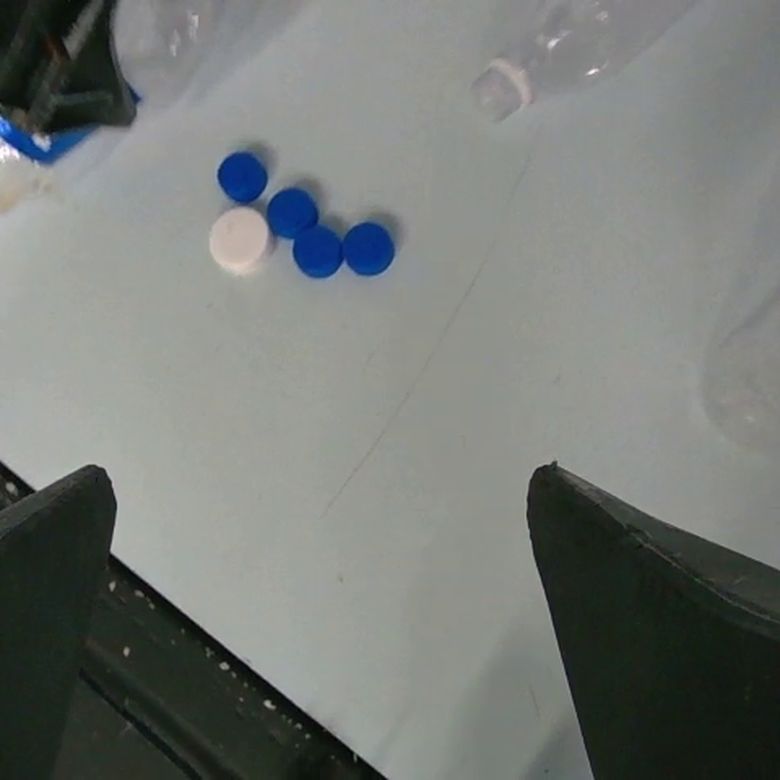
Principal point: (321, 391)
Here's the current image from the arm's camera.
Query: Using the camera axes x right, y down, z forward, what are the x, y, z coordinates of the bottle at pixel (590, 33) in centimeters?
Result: (14.4, -19.1, 37.0)
